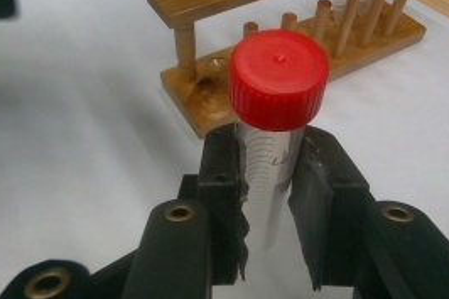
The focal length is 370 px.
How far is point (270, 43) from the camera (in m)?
0.07
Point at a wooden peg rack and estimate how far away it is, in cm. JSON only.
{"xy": [368, 36], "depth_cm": 30.7}
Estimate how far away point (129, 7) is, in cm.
37.8
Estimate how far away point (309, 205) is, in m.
0.09
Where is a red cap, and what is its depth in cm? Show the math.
Pixel: (279, 61)
Endpoints: (279, 31), (279, 130)
Apparent size = 130 - 31 = 99 px
Actual size ≈ 1.8 cm
Distance from the camera = focal length · actual size / apparent size = 370 · 1.8 / 99 = 6.7 cm
